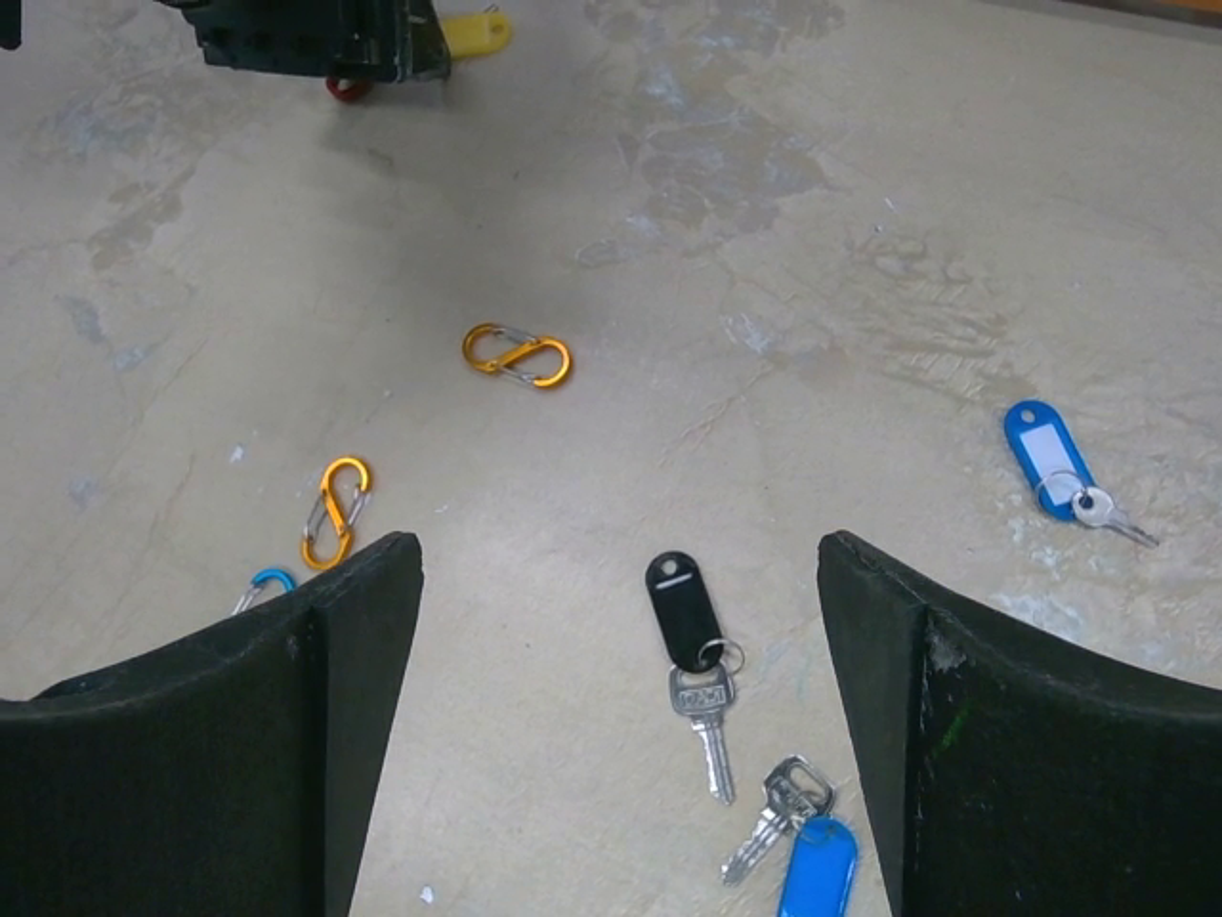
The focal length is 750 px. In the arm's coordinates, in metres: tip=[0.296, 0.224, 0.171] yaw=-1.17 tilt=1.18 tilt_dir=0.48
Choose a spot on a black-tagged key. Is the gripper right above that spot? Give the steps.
Black-tagged key: pixel (690, 625)
Spot straight below the gripper: (697, 614)
Offset right in the picture: about -0.003 m
Offset up in the picture: about -0.004 m
Picture right, in the arm's axes = (cos(yaw), sin(yaw)) = (cos(-1.17), sin(-1.17)) = (0.390, -0.921)
Picture up, in the arm's axes = (-sin(yaw), cos(yaw)) = (0.921, 0.390)
Move = offset right * picture right + offset up * picture up = -0.003 * (0.390, -0.921) + (-0.004) * (0.921, 0.390) = (-0.005, 0.001) m
Goal = tip + move = (0.296, 0.224) + (-0.005, 0.001) = (0.291, 0.225) m
Distance to move = sqrt((-0.005)^2 + 0.001^2) = 0.005 m
Lined up (within 0.02 m)? 0.005 < 0.02, so yes
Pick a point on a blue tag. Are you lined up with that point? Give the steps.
Blue tag: pixel (821, 864)
Spot straight below the gripper: (697, 614)
Offset right in the picture: about 0.041 m
Offset up in the picture: about -0.089 m
Picture right, in the arm's axes = (cos(yaw), sin(yaw)) = (cos(-1.17), sin(-1.17)) = (0.390, -0.921)
Picture up, in the arm's axes = (-sin(yaw), cos(yaw)) = (0.921, 0.390)
Move = offset right * picture right + offset up * picture up = 0.041 * (0.390, -0.921) + (-0.089) * (0.921, 0.390) = (-0.066, -0.072) m
Goal = tip + move = (0.296, 0.224) + (-0.066, -0.072) = (0.230, 0.152) m
Distance to move = sqrt((-0.066)^2 + (-0.072)^2) = 0.098 m
Lined up (within 0.02 m)? 0.098 >= 0.02, so no
